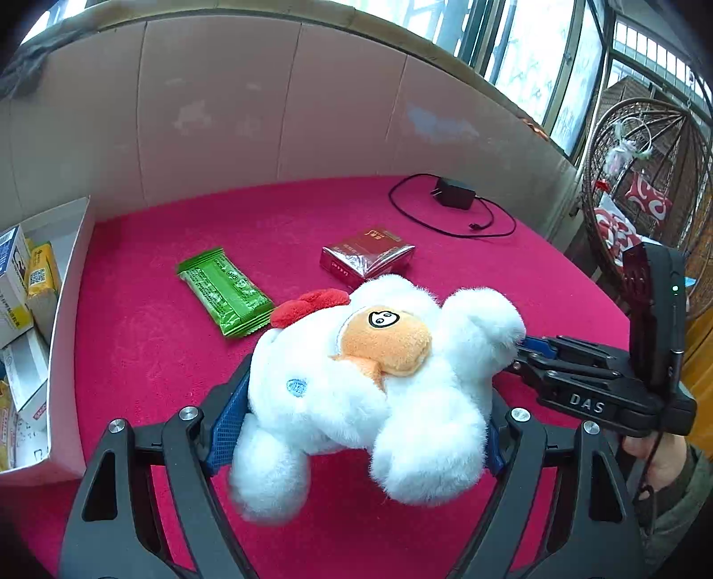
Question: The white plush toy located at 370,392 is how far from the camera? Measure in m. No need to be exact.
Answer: Somewhere near 0.07 m.

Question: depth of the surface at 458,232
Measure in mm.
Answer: Close to 383 mm.

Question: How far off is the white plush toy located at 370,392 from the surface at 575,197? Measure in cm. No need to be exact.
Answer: That's roughly 225 cm.

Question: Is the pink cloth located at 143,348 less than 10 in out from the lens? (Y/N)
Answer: Y

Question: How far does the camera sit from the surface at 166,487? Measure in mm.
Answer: 95 mm, roughly.

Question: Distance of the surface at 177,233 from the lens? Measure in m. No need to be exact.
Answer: It's roughly 0.25 m from the lens.

